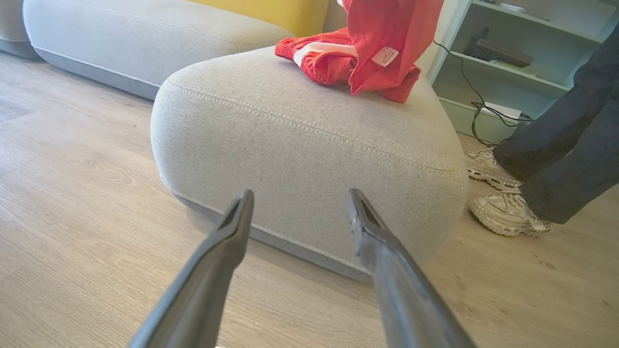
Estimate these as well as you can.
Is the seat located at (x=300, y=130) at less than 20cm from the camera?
No

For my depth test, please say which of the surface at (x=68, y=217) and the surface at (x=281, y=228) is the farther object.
The surface at (x=68, y=217)

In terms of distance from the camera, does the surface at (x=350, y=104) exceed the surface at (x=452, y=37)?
No

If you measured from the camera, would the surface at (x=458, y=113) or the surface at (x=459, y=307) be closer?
The surface at (x=459, y=307)

